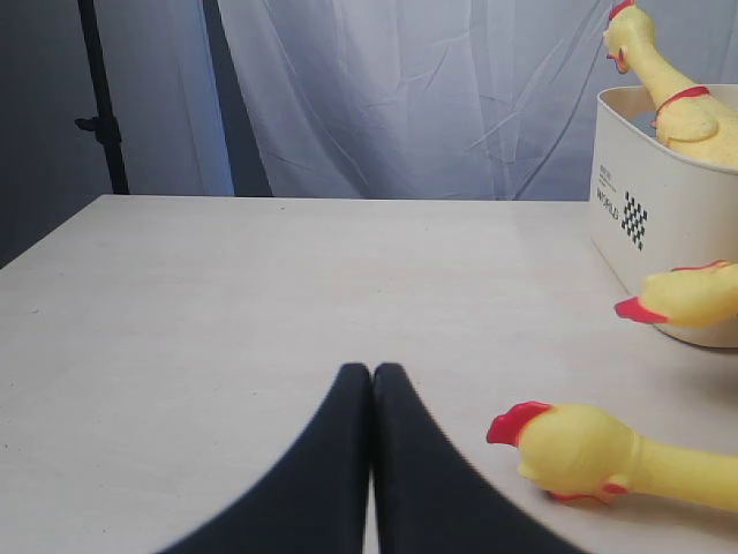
From where the picture was taken, the spot at x=693, y=90 is about 511 millimeters away.
From where the picture was taken, the spot at x=197, y=443 is about 367 millimeters away.
From where the picture was taken, the spot at x=529, y=345 is about 443 millimeters away.
